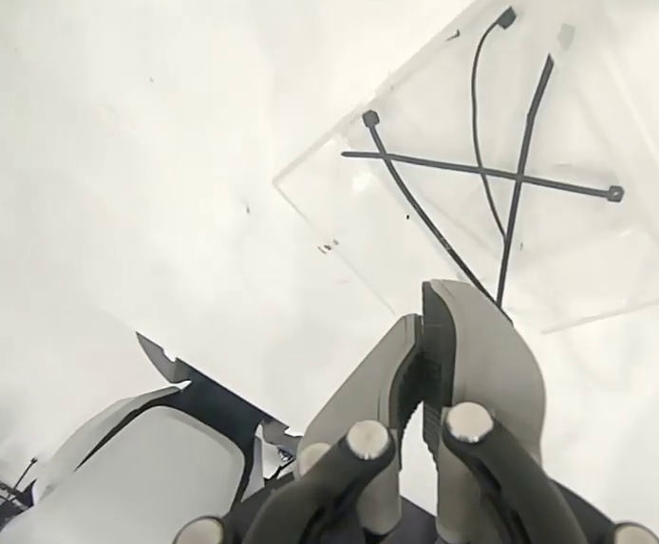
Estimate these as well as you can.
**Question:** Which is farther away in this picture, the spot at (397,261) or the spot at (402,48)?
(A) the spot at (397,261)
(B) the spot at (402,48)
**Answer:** (A) the spot at (397,261)

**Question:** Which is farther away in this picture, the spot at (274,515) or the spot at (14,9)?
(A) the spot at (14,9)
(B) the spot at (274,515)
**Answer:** (A) the spot at (14,9)

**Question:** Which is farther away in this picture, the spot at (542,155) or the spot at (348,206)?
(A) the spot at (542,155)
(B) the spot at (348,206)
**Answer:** (B) the spot at (348,206)

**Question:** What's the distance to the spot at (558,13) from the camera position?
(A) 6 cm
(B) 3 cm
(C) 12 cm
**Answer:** (C) 12 cm

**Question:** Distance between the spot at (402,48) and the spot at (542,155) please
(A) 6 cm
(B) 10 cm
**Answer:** (A) 6 cm

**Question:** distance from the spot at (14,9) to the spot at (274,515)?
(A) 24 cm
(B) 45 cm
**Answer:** (A) 24 cm

